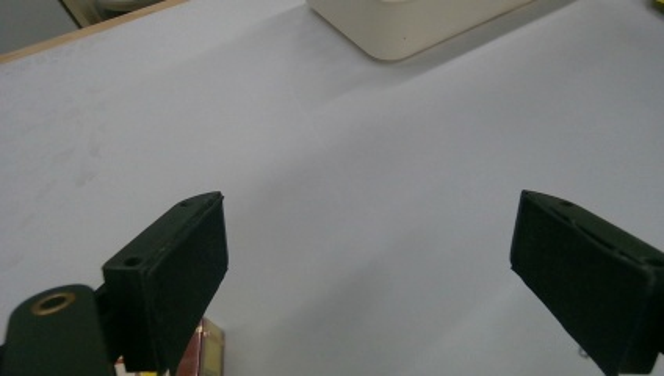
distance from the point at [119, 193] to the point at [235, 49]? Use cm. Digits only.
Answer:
14.6
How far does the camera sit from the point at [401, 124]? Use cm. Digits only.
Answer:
20.6
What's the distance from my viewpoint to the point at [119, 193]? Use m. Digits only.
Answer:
0.193
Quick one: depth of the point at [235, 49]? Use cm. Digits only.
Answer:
27.1
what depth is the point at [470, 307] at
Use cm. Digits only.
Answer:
14.0
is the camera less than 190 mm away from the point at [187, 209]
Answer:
yes
